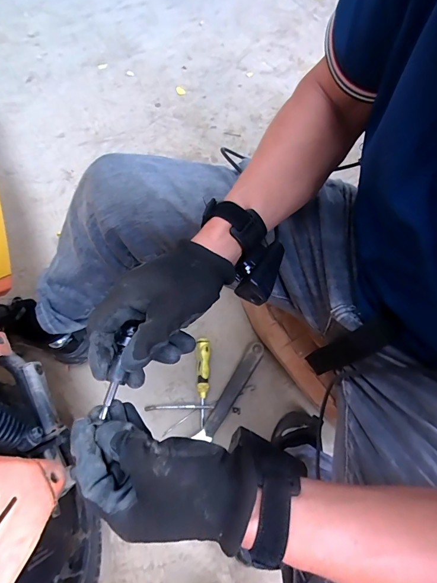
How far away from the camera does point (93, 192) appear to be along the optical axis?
406 millimetres

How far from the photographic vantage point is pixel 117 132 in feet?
3.34

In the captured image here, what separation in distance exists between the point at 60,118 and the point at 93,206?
0.85m

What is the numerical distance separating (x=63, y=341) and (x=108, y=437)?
1.515 feet

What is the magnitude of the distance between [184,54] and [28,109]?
0.56 m

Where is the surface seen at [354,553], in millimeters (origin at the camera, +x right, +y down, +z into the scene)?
(88, 169, 214)

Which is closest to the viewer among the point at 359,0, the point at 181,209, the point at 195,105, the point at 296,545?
the point at 296,545

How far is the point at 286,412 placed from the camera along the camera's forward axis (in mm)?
686

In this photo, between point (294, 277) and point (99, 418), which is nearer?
point (99, 418)

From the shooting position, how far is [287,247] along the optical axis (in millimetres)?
427

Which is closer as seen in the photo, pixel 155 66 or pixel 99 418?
pixel 99 418

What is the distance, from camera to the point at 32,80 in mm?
1147

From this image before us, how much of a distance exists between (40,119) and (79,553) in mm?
1160

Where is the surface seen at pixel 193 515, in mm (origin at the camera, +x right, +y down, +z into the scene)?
(-17, 151, 224)

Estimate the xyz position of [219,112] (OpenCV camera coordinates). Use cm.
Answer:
(0.2, -56.1, 104.1)

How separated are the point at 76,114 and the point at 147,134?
0.823 feet

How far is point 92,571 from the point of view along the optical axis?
0.51 metres

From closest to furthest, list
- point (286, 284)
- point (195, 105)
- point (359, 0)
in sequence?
point (359, 0) → point (286, 284) → point (195, 105)

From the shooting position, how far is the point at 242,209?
307 millimetres

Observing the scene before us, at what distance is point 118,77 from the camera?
1.11m

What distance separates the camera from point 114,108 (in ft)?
3.44

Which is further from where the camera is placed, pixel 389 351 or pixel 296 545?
pixel 389 351

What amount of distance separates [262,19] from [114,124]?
2.378ft
